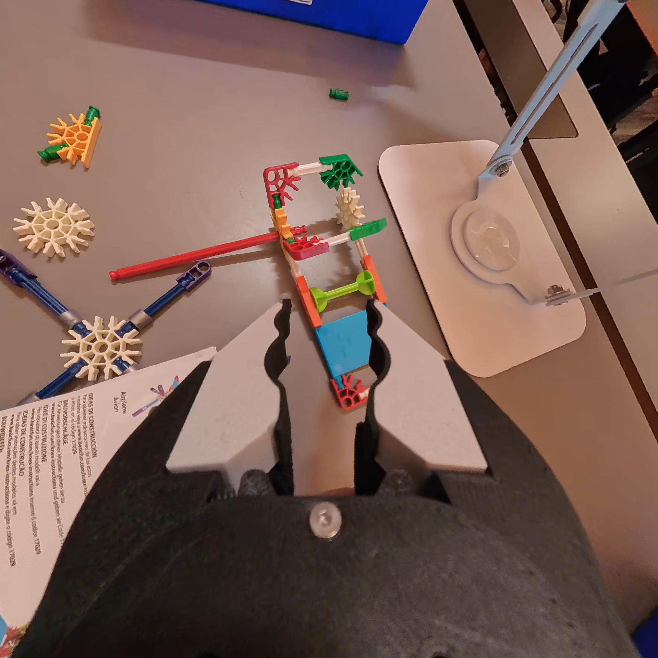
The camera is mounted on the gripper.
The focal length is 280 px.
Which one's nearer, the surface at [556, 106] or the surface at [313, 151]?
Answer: The surface at [313, 151].
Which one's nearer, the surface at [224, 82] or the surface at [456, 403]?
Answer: The surface at [456, 403].
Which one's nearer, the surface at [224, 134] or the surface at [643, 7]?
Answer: The surface at [224, 134].
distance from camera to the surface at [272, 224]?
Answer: 0.215m.
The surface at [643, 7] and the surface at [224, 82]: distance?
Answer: 1.703m.
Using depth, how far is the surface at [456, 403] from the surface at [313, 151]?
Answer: 0.245m.
